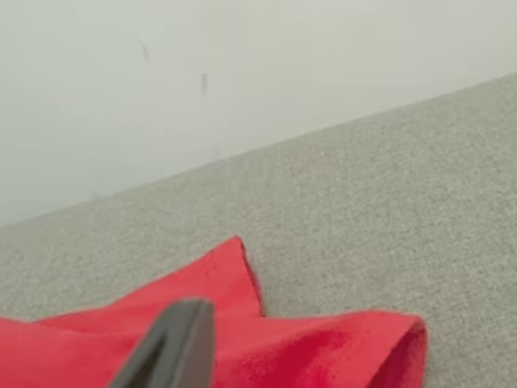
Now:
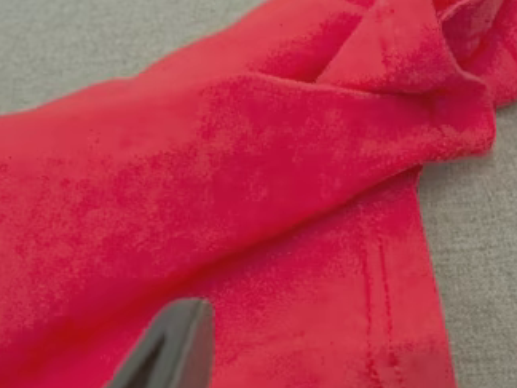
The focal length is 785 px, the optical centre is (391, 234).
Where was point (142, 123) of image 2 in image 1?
[120, 336]
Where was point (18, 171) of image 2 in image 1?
out of view
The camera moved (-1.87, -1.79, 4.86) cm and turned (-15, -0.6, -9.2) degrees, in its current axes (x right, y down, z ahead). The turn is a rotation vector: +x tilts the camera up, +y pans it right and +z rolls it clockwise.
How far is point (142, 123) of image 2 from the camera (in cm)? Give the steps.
Match in image 1: (120, 336)
Lens distortion: small
Without the rotation = (120, 336) rotated by (15, 0.6, 9.2) degrees = (131, 86)
Shift in y = 86 − 123 = -37 px
Pixels from centre = 86 − 234 = -148 px
Depth = (focal length × move down − pixels from centre × move ahead) ÷ shift = (785 × (-1.79) − (-148) × 4.86) ÷ (-37) = (-1405.15 − (-719.28)) ÷ (-37) = -685.87 ÷ (-37) = 18.5 cm
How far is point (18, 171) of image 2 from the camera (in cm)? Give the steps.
Match in image 1: out of view, so can't triangulate
Estimated depth ≈ 17.8 cm
